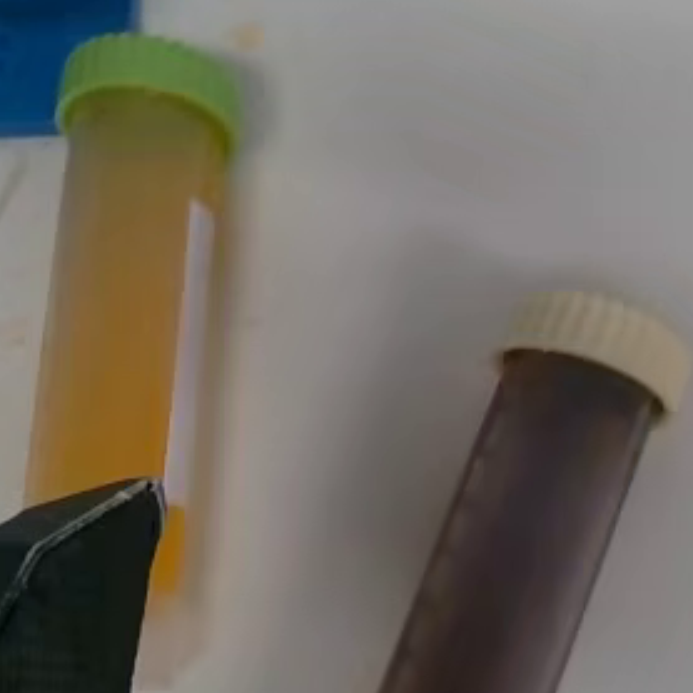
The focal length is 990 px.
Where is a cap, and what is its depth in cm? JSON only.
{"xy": [160, 66], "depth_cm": 18.8}
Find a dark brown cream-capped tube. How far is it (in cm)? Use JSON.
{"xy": [592, 370], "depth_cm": 17.6}
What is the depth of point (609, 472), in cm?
17.4
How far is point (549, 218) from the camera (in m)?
0.212
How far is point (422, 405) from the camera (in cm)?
20.1
